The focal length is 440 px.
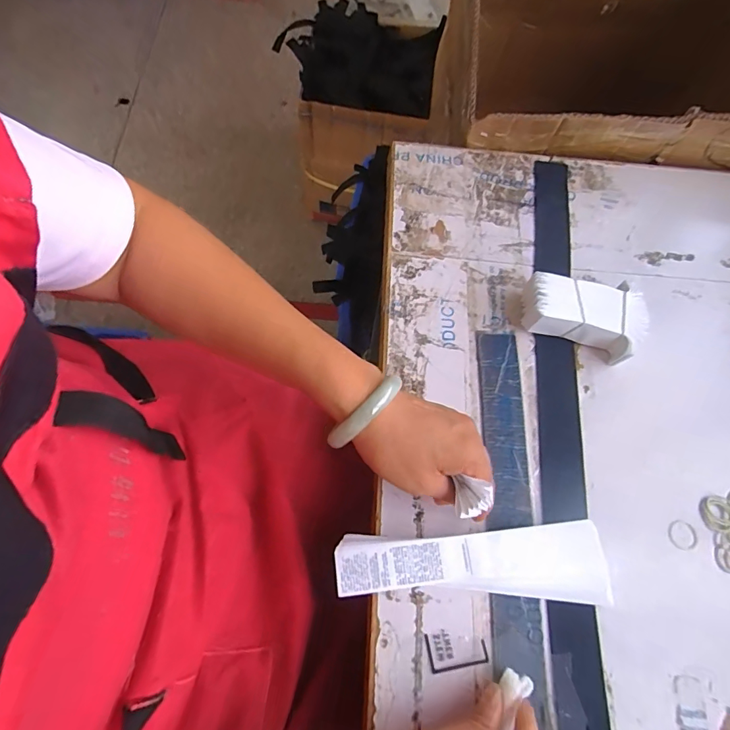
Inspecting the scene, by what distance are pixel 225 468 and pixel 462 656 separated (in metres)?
0.233

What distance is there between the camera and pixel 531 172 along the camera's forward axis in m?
0.507

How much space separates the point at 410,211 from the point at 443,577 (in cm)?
35.6

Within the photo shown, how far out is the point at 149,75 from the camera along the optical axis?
1.537 metres

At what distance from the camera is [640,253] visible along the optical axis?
472 mm

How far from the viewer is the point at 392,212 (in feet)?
1.552

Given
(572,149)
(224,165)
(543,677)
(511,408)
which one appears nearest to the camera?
(543,677)

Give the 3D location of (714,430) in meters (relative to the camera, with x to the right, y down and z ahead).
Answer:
(0.322, 0.060, 0.402)

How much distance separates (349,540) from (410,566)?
49mm

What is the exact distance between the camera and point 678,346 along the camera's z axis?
1.426 feet

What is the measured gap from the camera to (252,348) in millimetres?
319

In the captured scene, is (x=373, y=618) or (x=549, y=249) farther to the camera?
(x=549, y=249)

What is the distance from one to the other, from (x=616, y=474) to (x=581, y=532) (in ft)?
0.257

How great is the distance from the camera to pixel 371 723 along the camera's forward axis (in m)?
0.307

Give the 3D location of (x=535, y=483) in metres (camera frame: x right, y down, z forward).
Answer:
(0.147, 0.103, 0.377)

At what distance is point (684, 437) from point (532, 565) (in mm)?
197

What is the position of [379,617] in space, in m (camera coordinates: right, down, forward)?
(0.011, 0.192, 0.332)

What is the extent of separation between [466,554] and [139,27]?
2.117 meters

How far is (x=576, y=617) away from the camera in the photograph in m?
0.338

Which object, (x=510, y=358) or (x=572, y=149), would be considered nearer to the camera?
(x=510, y=358)

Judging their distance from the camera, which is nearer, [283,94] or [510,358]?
[510,358]

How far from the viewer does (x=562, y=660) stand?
1.037 feet

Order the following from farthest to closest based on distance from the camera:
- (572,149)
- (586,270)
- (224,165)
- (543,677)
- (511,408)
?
1. (224,165)
2. (572,149)
3. (586,270)
4. (511,408)
5. (543,677)
